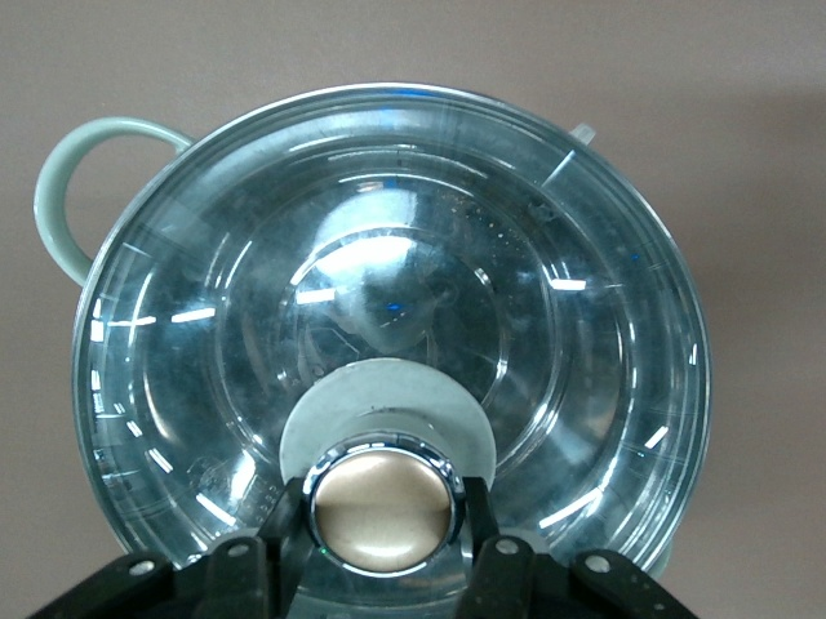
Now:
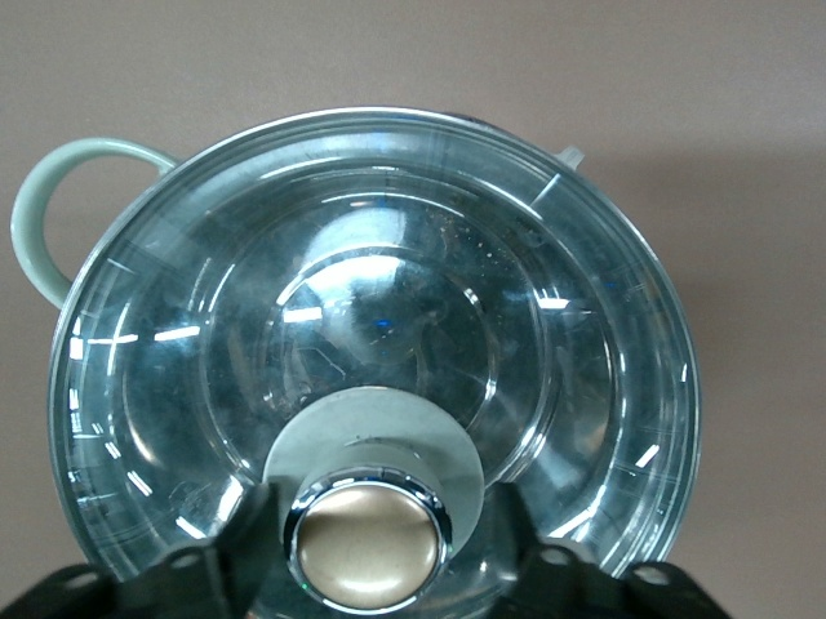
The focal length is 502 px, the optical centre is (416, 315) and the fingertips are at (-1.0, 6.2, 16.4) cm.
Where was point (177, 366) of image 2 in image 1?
[194, 347]
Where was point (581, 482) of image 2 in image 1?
[592, 457]
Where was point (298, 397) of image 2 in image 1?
[311, 379]
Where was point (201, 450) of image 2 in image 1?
[218, 427]
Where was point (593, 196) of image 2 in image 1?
[605, 171]
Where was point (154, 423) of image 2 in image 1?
[172, 401]
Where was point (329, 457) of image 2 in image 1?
[345, 426]
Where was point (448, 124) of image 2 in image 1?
[460, 99]
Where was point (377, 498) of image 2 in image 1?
[392, 464]
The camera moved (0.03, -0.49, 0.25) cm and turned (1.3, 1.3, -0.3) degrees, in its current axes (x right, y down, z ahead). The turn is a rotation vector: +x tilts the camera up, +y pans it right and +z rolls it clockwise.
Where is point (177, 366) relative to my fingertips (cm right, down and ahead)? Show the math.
In image 1: (194, 347)
Lens distortion: small
With the camera's turn undone = (194, 347) rotated by (-1.3, -1.3, 0.3) degrees = (180, 358)
Parallax in y = 358 − 366 = -8 px, too small to triangulate
Estimated depth ≈ 20.4 cm
Right of the camera = (x − centre x) × depth ÷ focal length = (177 − 416) × 20.4 ÷ 502 = -9.7 cm
Down from the camera = (y − centre y) × depth ÷ focal length = (366 − 315) × 20.4 ÷ 502 = 2.1 cm
Offset = (right, down, depth) − fingertips = (-9.7, 2.1, 20.4) − (-1.0, 6.2, 16.4) = (-8.7, -4.1, 4.0) cm
If I closed now, would that point be between the fingertips? no
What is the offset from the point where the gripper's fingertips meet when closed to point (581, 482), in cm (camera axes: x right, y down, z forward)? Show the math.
In image 1: (592, 457)
Lens distortion: small
With the camera's turn undone = (592, 457) rotated by (-1.3, -1.3, 0.3) degrees = (580, 469)
Parallax in y = 469 − 482 = -13 px
Pixels from centre = 469 − 315 = 154 px
Depth = (focal length × move down − pixels from centre × move ahead) ÷ parallax = (502 × (-0.49) − 154 × 0.25) ÷ (-13) = (-245.98 − 38.5) ÷ (-13) = -284.48 ÷ (-13) = 21.9 cm
Right of the camera ≈ 7.2 cm
Down from the camera ≈ 7.4 cm
Offset = (right, down, depth) − fingertips = (7.2, 7.4, 21.9) − (-1.0, 6.2, 16.4) = (8.2, 1.2, 5.5) cm
If I closed now, would that point be between the fingertips? no
